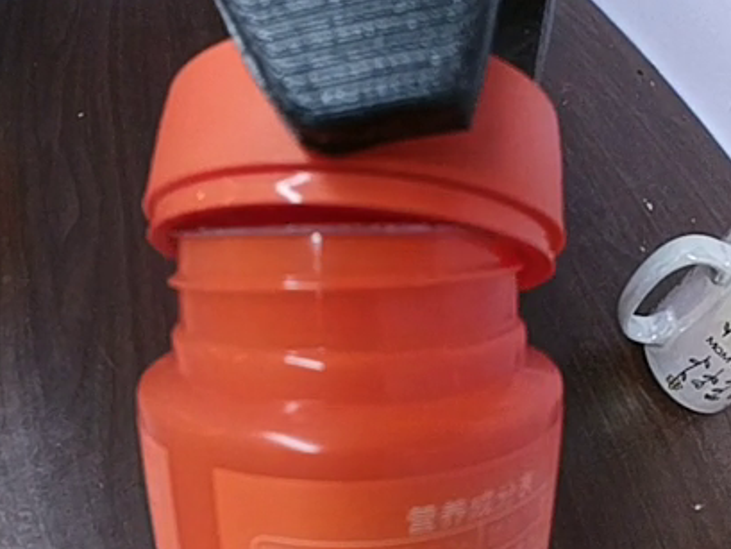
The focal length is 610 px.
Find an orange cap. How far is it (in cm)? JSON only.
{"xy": [231, 167], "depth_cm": 5.2}
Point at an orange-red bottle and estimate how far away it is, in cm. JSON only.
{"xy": [351, 410], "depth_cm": 5.3}
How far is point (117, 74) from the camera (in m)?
0.43
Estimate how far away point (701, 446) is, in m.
0.34
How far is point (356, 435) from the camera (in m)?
0.05
